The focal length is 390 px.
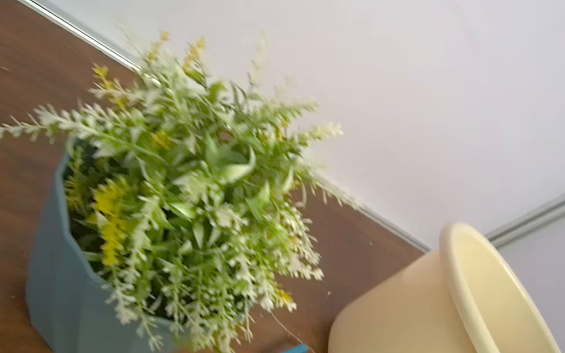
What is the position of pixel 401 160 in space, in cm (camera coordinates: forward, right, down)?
(70.8, 20.9, -2.1)

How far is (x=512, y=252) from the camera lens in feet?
2.893

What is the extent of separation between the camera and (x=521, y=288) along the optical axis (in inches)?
18.21

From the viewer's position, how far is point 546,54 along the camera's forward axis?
58.7 cm

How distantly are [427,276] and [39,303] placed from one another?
12.52 inches

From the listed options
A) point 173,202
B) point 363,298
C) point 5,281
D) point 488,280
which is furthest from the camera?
point 488,280

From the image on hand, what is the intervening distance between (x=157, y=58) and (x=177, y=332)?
12.8 cm

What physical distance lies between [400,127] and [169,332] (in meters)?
0.549

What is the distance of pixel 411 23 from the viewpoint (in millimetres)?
526

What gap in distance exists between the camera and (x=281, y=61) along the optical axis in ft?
1.768

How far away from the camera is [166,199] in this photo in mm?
174

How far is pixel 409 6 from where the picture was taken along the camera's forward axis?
1.676 feet

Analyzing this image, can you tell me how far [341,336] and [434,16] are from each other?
1.274 ft

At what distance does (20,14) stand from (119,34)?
0.107m

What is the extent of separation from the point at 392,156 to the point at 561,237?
1.419 feet

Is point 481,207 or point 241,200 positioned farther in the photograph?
point 481,207

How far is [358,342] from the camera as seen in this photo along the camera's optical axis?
1.301 feet

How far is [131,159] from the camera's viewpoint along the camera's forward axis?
17.7 centimetres

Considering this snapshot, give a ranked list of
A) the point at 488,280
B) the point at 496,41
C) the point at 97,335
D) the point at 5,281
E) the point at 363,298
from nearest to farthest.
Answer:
1. the point at 97,335
2. the point at 5,281
3. the point at 363,298
4. the point at 488,280
5. the point at 496,41

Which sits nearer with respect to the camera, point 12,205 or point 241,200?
point 241,200

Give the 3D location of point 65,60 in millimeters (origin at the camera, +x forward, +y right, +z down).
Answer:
(403, -227, -111)

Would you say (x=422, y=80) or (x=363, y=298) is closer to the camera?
(x=363, y=298)

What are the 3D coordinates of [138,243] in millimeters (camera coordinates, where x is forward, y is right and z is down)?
(170, -65, 29)
